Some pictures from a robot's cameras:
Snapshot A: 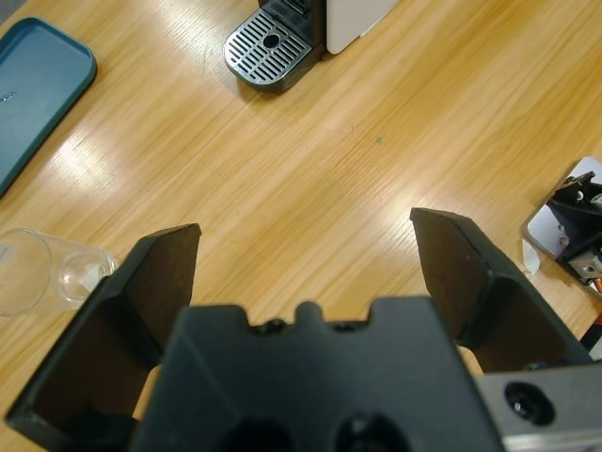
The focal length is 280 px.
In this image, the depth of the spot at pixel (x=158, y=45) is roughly 13.5 inches.
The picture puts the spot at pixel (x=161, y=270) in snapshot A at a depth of 3.6 inches.
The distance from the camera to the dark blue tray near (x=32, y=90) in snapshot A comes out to 13.5 inches.
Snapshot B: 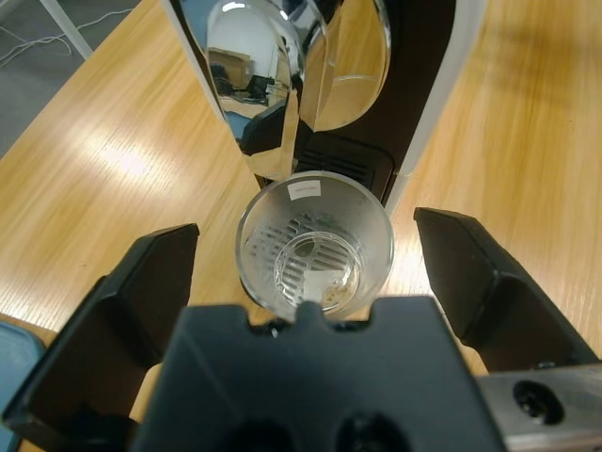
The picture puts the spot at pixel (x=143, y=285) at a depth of 3.2 inches.
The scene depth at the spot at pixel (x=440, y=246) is 4.1 inches.
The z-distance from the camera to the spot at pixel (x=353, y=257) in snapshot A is 11.3 inches.
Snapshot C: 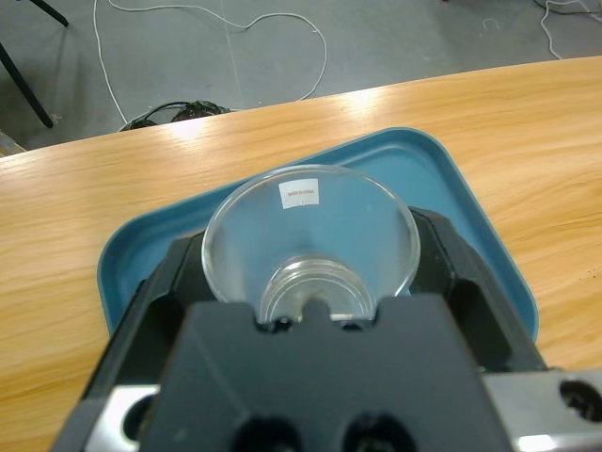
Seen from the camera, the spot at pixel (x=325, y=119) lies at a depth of 8.3 inches.
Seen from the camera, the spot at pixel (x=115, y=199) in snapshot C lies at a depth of 7.5 inches.
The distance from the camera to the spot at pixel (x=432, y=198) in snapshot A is 11.5 inches.
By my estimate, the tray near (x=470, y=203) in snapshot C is 7.4 inches from the camera.
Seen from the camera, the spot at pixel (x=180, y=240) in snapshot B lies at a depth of 4.1 inches.
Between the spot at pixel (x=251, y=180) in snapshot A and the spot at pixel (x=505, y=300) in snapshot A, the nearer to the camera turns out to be the spot at pixel (x=505, y=300) in snapshot A.
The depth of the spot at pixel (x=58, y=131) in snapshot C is 40.1 inches.
